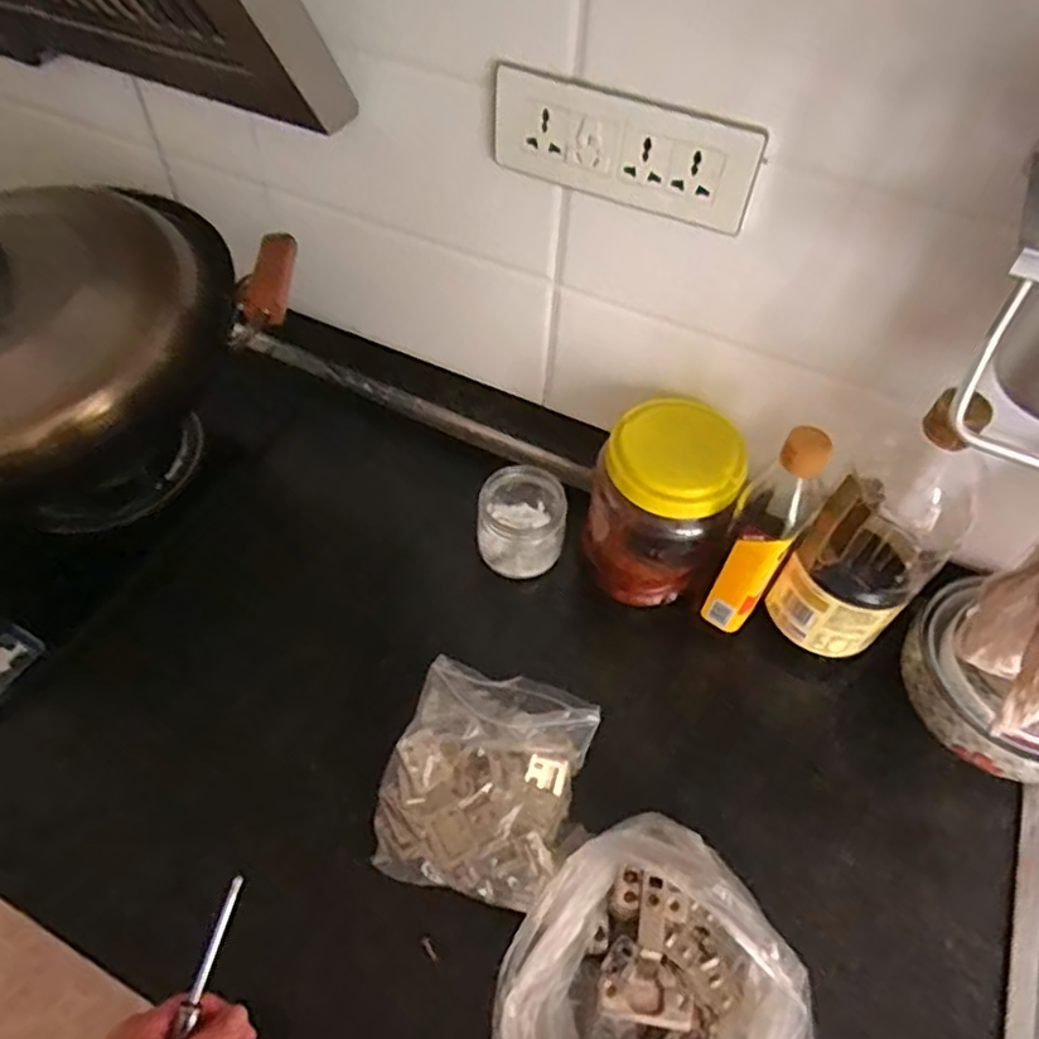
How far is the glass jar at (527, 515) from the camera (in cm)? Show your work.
Opposite edges: (522, 464), (522, 580)
Actual span ~ 11.5 cm
Span in pixels = 580 - 464 = 116 px
Focal length ~ 740 px
Depth = focal length * actual span / span in pixels = 740 * 11.5 / 116 = 73.4 cm
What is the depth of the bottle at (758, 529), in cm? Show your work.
Opposite edges: (823, 430), (705, 621)
Actual span ~ 18.4 cm
Span in pixels = sqrt((823 - 705)**2 + (621 - 430)**2) = 225 px
Depth = focal length * actual span / span in pixels = 740 * 18.4 / 225 = 60.5 cm
